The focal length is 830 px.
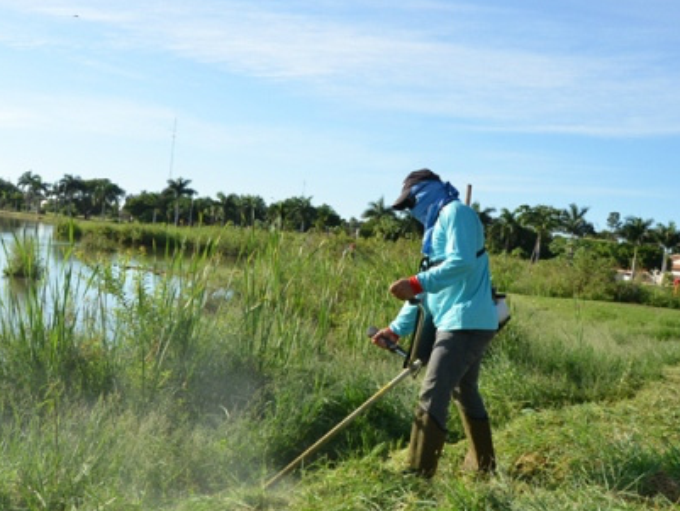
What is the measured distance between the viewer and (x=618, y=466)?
470 centimetres

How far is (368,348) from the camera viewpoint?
941cm

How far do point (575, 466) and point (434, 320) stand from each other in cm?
119

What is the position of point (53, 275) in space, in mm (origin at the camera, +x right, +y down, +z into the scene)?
(-2456, 177, 7177)

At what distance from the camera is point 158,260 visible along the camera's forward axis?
8.12 meters

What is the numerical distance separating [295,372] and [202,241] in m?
2.03

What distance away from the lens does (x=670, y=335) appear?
16451 mm

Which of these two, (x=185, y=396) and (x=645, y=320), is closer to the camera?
(x=185, y=396)

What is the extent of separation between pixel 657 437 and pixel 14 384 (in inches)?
192

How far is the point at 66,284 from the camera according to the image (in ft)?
23.0

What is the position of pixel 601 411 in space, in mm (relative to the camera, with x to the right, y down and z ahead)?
(2232, 1333, 7018)

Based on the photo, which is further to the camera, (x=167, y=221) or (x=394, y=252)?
(x=394, y=252)

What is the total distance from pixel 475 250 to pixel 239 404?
2.92m

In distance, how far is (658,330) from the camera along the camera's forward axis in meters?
16.8

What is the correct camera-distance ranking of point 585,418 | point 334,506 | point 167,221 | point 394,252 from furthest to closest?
point 394,252, point 167,221, point 585,418, point 334,506

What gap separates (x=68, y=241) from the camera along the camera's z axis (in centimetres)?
757

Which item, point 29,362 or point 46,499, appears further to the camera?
point 29,362

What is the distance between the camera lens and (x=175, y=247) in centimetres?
805

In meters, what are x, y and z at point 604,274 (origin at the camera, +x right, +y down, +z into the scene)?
(11.66, 0.83, 36.43)

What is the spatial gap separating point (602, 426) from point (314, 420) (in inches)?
89.8

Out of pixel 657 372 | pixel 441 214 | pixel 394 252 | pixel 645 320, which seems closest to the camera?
pixel 441 214

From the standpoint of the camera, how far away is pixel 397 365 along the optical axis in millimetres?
8881

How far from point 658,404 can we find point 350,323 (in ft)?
11.7
